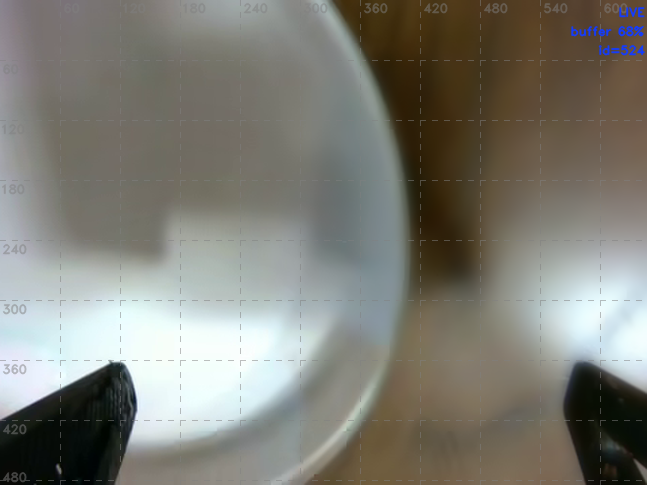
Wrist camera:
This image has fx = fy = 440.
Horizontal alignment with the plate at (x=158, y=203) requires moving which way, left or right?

left

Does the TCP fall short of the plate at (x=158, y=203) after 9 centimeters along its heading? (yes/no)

No

